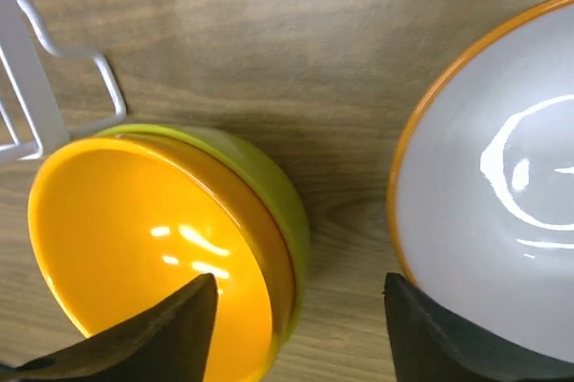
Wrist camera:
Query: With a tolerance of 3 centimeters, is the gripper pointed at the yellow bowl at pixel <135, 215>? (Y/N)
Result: N
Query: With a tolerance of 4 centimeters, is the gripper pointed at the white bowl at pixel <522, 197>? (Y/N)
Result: N
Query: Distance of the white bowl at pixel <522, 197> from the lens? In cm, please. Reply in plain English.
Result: It's roughly 15.7 centimeters from the lens.
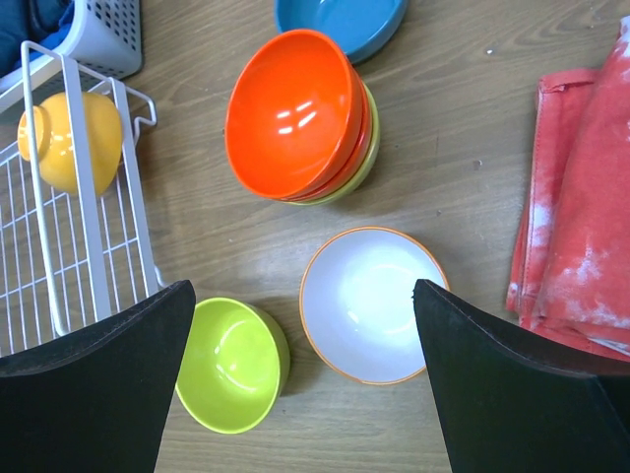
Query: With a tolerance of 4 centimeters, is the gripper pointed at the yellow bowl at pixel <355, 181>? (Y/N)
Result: N
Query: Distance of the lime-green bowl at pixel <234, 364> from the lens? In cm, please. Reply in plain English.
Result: It's roughly 37.3 centimeters from the lens.
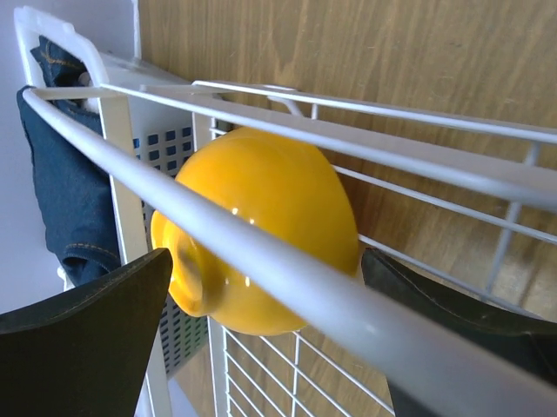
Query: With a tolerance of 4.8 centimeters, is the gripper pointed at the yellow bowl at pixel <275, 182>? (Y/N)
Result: Y
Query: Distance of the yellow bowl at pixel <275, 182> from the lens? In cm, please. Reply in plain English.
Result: It's roughly 13.6 centimeters from the lens.
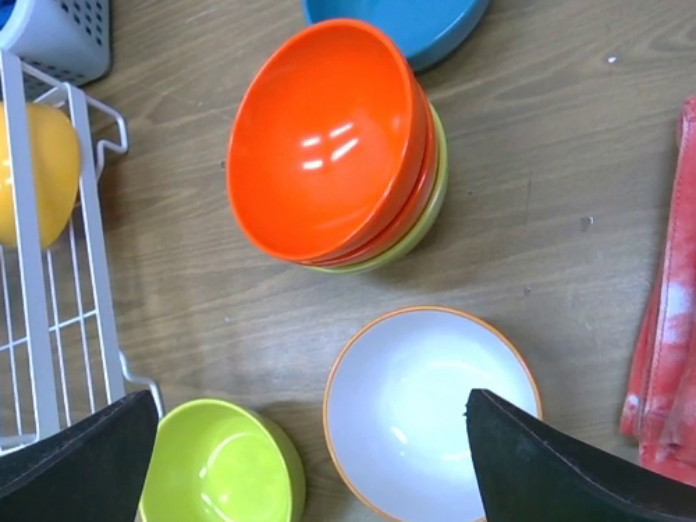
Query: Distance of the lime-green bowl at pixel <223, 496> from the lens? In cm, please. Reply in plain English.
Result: It's roughly 37.6 centimeters from the lens.
